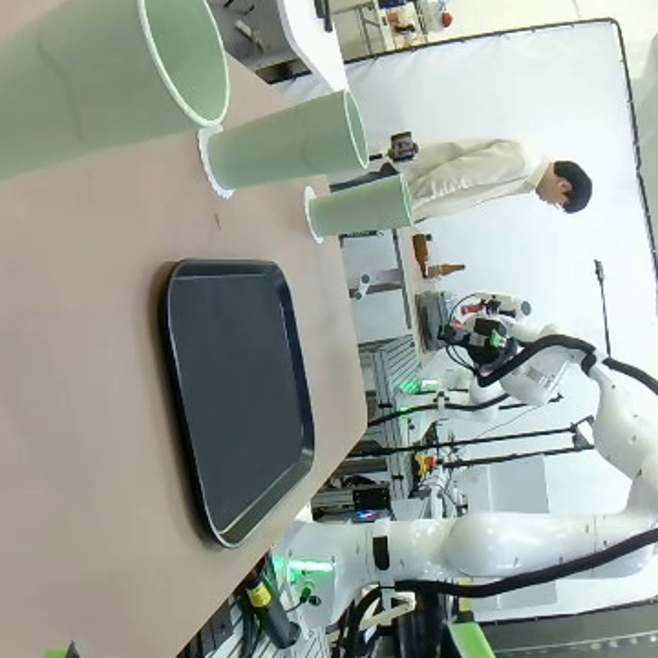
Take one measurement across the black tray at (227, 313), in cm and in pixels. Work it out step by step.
Actual size ≈ 27.7 cm
Opposite edges: (215, 262), (264, 515)
Size in pixels = √((264 − 215)² + (515 − 262)²) = 258 px
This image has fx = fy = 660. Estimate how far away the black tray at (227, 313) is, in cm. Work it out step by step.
Depth = focal length × actual size ÷ size in pixels = 660 × 27.7 ÷ 258 = 70.9 cm
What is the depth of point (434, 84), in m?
3.175
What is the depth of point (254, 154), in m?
0.659
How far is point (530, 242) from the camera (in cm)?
328.2
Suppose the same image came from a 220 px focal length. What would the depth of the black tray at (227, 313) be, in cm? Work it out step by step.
Depth = focal length × actual size ÷ size in pixels = 220 × 27.7 ÷ 258 = 23.6 cm
